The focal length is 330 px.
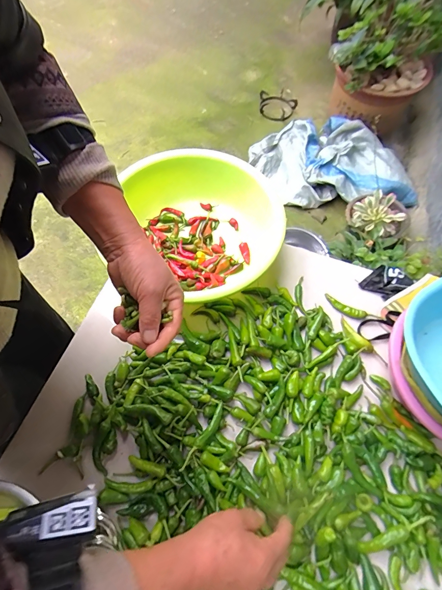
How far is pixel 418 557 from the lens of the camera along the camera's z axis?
18.37 inches

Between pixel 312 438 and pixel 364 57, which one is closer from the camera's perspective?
pixel 312 438

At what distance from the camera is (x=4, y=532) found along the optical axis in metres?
0.245

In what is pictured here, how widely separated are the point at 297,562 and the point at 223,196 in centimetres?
66.5

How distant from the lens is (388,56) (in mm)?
1529

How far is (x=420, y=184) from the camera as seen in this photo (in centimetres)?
155.4

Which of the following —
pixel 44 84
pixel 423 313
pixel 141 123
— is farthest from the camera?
pixel 141 123

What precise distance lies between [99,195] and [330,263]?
0.528 meters

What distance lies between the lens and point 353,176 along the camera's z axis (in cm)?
162.3

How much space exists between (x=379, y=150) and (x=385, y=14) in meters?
0.659

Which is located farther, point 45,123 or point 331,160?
point 331,160

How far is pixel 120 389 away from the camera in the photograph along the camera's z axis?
0.566 m

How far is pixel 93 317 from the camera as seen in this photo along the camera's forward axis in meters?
0.639

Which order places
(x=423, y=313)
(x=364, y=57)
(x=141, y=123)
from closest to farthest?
1. (x=423, y=313)
2. (x=364, y=57)
3. (x=141, y=123)

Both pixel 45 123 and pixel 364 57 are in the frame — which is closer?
pixel 45 123

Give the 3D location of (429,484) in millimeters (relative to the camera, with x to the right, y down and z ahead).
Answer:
(315, 287, 498)

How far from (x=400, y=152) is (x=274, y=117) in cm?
79.6

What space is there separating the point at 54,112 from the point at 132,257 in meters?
0.158

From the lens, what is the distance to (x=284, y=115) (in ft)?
6.758

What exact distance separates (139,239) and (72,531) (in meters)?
0.267

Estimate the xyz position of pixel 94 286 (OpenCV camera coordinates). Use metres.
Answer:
(-0.550, -0.039, 1.434)

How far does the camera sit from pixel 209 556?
0.305 metres

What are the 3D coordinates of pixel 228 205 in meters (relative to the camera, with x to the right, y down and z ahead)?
(0.018, -0.202, 0.737)
